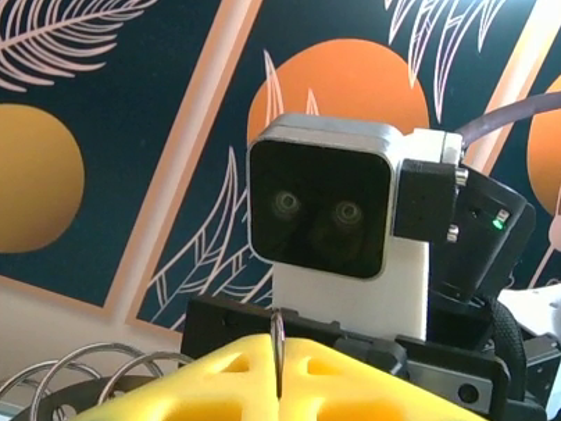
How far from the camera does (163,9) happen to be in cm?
59.0

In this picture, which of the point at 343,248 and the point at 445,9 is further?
the point at 445,9

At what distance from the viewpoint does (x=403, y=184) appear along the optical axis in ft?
0.50

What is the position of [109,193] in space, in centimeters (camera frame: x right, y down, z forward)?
(-20.3, -2.0, 64.4)

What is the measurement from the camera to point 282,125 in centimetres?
16.3

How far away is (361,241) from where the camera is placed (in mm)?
164

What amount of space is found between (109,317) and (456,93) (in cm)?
50.9

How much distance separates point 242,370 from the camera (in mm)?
84

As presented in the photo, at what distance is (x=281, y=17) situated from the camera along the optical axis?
2.005ft

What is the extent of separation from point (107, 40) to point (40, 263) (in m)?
0.28

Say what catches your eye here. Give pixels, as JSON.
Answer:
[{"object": "keyring", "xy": [35, 406]}]

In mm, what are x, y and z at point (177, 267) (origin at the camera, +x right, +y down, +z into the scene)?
(-128, 69, 683)

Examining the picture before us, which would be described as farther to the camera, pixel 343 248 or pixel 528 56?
pixel 528 56

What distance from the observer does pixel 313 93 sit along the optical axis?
64.3 centimetres

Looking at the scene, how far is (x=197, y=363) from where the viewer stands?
0.08 meters

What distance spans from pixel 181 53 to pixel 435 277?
45.9cm

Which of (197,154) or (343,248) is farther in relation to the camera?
(197,154)

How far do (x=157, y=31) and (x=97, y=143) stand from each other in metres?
0.15
